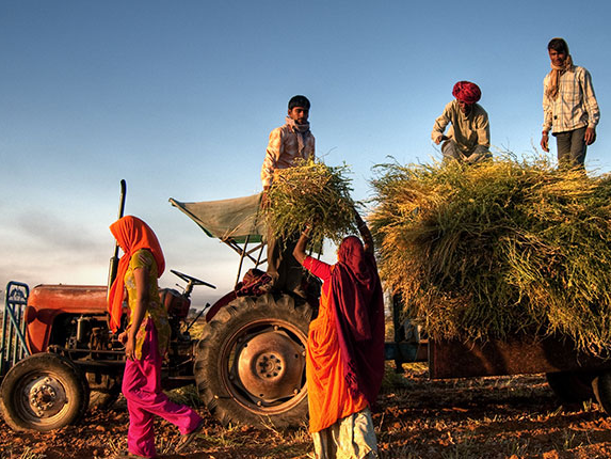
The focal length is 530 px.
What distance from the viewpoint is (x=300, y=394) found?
4.28 meters

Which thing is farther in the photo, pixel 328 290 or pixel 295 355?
pixel 295 355

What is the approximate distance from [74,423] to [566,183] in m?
4.54

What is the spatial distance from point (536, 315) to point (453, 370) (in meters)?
0.72

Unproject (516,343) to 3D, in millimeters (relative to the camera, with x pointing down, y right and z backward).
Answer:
(846, 1568, -3741)

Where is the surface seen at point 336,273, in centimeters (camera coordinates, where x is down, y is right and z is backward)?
(27, 20, -329)

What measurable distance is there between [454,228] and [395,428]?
75.0 inches

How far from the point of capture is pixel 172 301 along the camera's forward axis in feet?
18.0

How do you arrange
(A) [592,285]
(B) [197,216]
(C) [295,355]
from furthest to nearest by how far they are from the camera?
(B) [197,216] > (C) [295,355] > (A) [592,285]

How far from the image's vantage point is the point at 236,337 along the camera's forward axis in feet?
14.3

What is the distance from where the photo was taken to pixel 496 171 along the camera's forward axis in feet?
12.4

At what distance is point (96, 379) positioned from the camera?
555cm

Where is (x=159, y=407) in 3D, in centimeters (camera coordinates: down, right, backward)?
(119, -96, -375)

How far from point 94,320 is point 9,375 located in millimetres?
989

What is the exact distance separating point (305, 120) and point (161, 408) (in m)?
2.74

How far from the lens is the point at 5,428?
5.19 meters

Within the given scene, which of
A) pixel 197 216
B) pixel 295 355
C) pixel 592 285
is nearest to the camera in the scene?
pixel 592 285

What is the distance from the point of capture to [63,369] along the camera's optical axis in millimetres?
4899

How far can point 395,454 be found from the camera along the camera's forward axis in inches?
139

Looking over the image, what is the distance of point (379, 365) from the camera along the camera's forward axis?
11.0 feet

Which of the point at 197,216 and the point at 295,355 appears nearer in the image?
the point at 295,355

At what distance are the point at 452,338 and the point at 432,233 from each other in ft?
2.59

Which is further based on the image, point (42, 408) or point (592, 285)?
point (42, 408)
